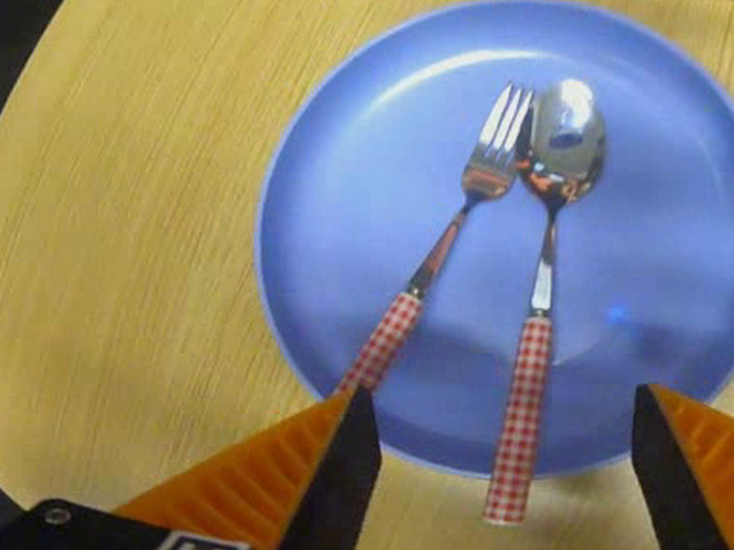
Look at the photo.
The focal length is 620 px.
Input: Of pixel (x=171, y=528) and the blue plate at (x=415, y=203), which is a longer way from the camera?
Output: Looks like the blue plate at (x=415, y=203).
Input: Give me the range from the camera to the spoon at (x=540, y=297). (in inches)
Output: Around 9.4 inches.
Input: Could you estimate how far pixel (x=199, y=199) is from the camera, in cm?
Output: 31.7 centimetres or so.
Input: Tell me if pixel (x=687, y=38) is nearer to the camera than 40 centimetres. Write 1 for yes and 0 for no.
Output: 1
